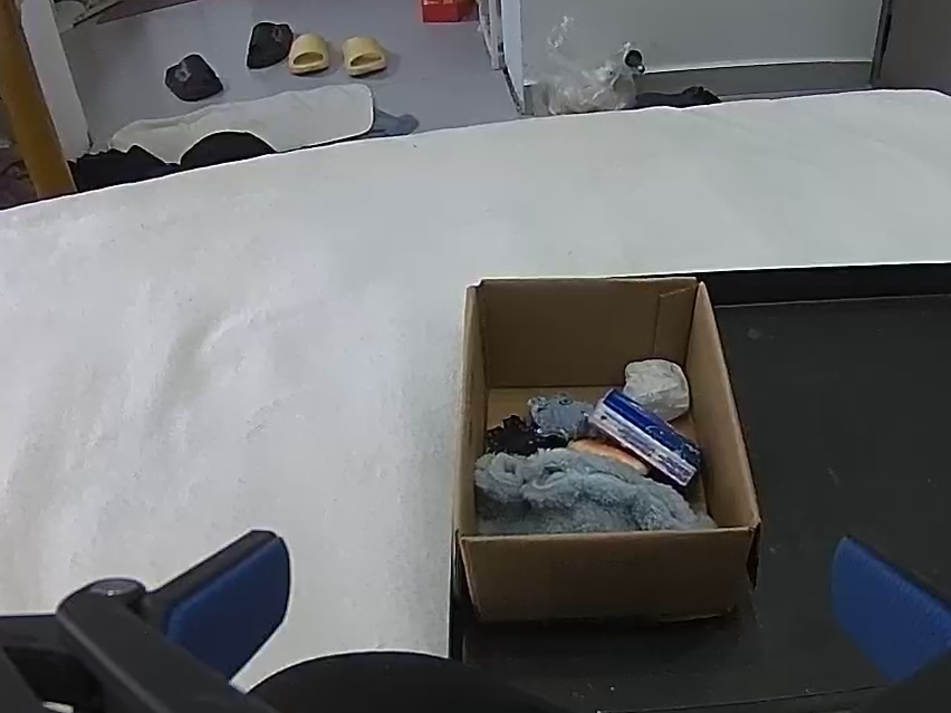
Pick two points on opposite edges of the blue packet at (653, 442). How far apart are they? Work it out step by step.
Physical size ~ 7.4 cm
Edge pixels: (596, 403), (699, 474)
Size in pixels = sqrt((699 - 596)**2 + (474 - 403)**2) = 125 px
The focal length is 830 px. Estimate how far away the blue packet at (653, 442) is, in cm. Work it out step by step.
Distance from the camera = focal length * physical size / size in pixels = 830 * 7.4 / 125 = 49.1 cm
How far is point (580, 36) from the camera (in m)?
1.691
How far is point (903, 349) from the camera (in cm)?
60.6
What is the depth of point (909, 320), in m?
0.630
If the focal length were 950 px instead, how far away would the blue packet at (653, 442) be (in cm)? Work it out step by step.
Distance from the camera = focal length * physical size / size in pixels = 950 * 7.4 / 125 = 56.2 cm
